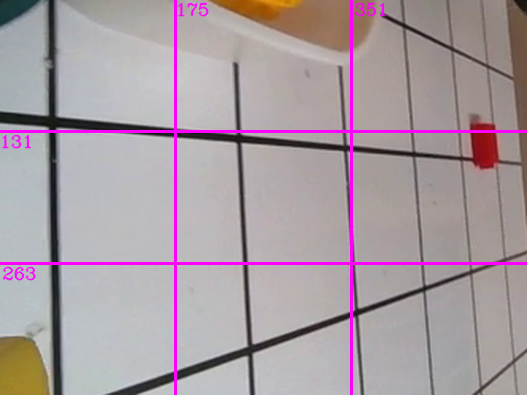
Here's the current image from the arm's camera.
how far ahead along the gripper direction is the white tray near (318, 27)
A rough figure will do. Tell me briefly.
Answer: Approximately 23 cm.
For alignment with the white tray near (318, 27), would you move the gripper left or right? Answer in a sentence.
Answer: The answer is left.
